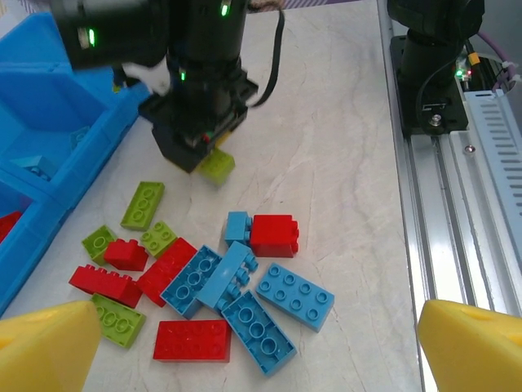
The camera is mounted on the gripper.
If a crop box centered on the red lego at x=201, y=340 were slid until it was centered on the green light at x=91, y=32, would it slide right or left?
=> left
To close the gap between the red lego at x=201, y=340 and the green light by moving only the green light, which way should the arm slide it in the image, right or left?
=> right
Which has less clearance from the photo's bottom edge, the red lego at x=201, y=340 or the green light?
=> the red lego
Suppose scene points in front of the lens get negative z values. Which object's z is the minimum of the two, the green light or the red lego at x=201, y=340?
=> the red lego
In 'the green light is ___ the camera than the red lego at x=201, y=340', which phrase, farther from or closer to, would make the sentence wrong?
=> farther from
